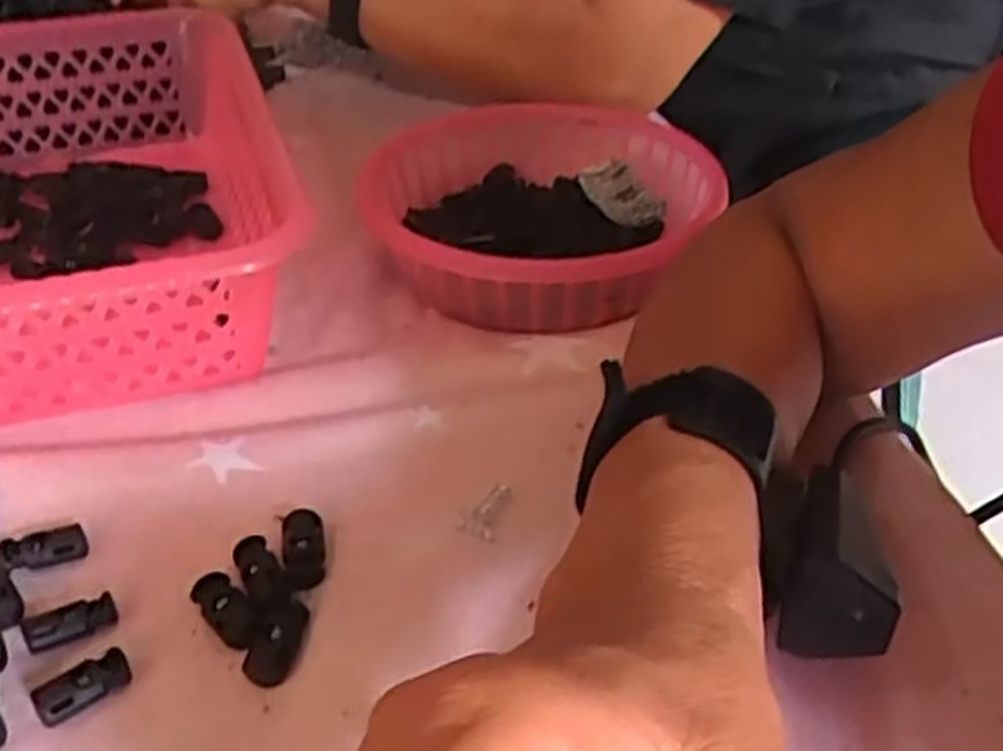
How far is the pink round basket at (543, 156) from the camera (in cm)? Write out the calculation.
Edge pixels: (359, 203), (727, 203)
True size ≈ 18.1 cm
Size in the image = 727 - 359 = 368 px
Focal length ≈ 1000 px
Distance from the camera = focal length * true size / size in the image = 1000 * 18.1 / 368 = 49.2 cm
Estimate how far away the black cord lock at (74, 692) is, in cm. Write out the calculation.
Edge pixels: (36, 712), (128, 660)
True size ≈ 3.1 cm
Size in the image = sqrt((128 - 36)^2 + (712 - 660)^2) = 106 px
Distance from the camera = focal length * true size / size in the image = 1000 * 3.1 / 106 = 29.2 cm
